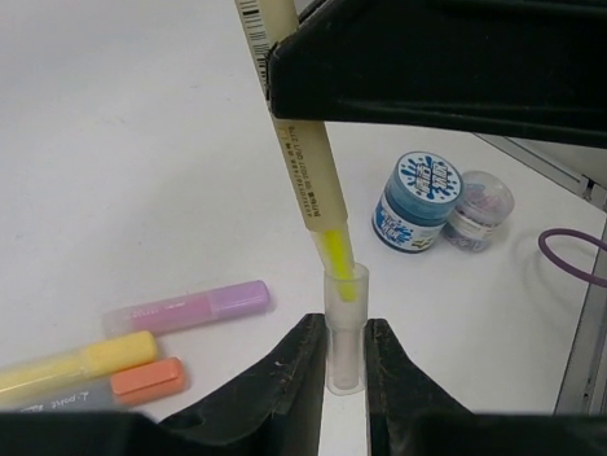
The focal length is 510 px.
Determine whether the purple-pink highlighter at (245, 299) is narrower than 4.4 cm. yes
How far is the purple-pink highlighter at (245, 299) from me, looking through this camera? Estimated at 38.3 cm.
